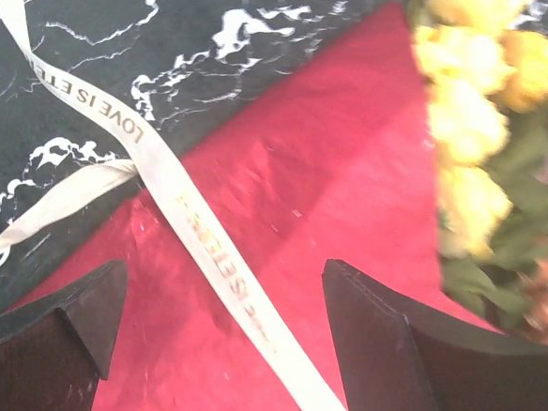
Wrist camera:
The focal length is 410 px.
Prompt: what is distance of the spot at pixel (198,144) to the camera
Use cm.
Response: 25 centimeters

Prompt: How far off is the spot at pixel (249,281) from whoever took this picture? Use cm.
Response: 25 centimeters

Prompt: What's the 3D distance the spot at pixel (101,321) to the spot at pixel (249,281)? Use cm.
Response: 14 centimeters

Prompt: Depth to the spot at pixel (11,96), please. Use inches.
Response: 10 inches

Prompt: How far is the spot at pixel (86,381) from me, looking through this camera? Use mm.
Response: 100 millimeters

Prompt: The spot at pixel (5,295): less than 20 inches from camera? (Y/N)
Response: Y

